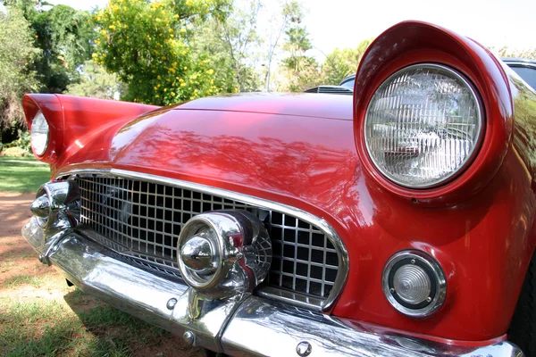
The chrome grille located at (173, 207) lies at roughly 123.4 centimeters from the camera.
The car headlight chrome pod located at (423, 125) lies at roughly 91.4 centimeters from the camera.
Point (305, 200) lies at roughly 103.1 centimeters from the camera.
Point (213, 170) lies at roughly 113.8 centimeters from the camera.
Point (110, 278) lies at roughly 118.2 centimeters from the camera.
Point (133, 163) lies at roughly 124.6 centimeters from the camera.
